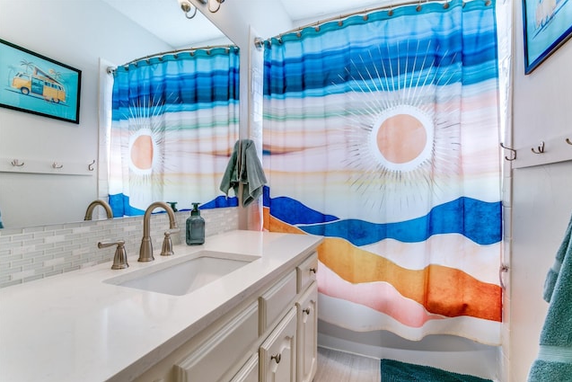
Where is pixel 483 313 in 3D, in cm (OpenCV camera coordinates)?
(108, 67, 142)

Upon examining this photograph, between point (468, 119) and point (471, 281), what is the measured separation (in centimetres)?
89

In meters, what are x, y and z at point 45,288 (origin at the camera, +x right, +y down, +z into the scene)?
(-0.62, 0.25, 0.67)

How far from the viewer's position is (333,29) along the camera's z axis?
166 cm

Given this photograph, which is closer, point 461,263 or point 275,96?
point 461,263

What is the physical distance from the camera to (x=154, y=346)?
1.42 feet

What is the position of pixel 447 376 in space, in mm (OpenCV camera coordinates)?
(955, 1094, 1538)

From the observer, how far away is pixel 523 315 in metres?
1.22

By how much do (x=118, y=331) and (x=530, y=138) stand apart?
1.62 m

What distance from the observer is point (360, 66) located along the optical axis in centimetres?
161

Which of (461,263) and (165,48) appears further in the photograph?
(461,263)

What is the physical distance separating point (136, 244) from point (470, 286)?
1684 millimetres

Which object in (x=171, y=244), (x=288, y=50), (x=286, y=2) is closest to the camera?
(x=171, y=244)

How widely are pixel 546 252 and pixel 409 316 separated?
0.75m

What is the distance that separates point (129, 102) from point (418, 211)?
154 cm

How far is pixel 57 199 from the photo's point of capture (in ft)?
2.55

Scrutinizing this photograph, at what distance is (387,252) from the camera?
5.15 ft

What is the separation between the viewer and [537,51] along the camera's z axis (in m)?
1.05

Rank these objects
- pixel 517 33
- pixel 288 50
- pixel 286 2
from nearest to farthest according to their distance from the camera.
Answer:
pixel 517 33, pixel 288 50, pixel 286 2

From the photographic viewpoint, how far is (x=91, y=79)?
851mm

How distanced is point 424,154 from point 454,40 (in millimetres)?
634

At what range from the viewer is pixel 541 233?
109cm
